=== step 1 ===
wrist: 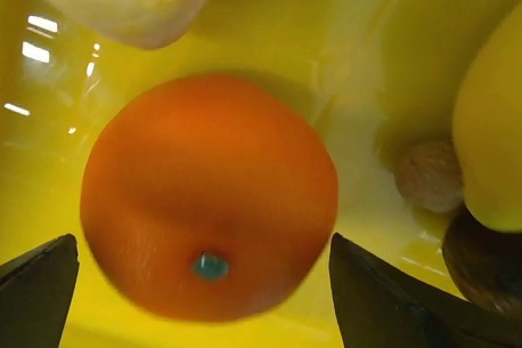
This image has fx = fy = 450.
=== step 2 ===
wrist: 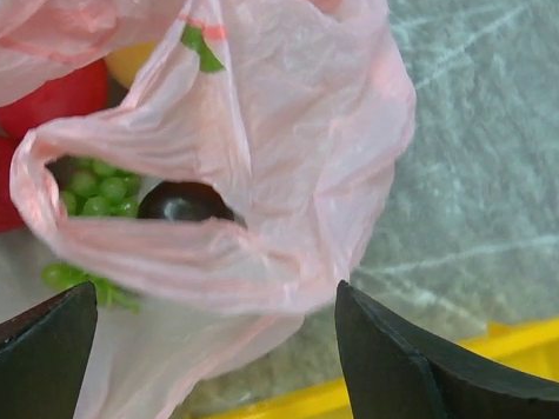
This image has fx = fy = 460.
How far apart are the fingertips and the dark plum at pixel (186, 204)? 16.0 centimetres.
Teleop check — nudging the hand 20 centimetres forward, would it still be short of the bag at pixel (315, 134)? No.
